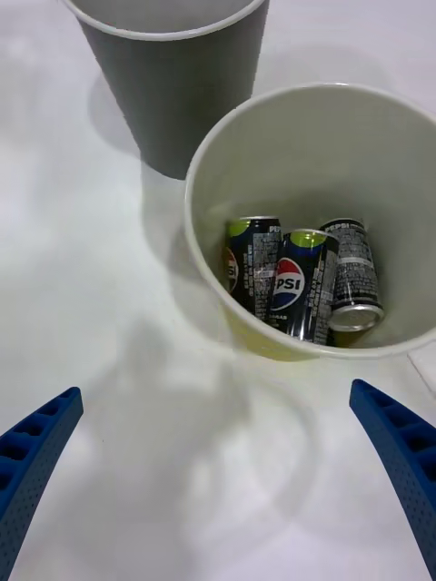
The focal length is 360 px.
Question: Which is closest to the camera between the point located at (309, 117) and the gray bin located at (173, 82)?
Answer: The point located at (309, 117).

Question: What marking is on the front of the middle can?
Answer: A round red, white and blue Pepsi logo

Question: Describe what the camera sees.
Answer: Two round, open containers stand on a shiny white surface, a dark gray one at the top and a paler one on the right. The paler one holds three small black Pepsi cans. Two blue gripper fingers reach in from the lower left and right edges.

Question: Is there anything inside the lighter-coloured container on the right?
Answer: Yes, there are some small cans inside it.

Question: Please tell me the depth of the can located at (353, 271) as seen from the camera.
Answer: 32.6 centimeters.

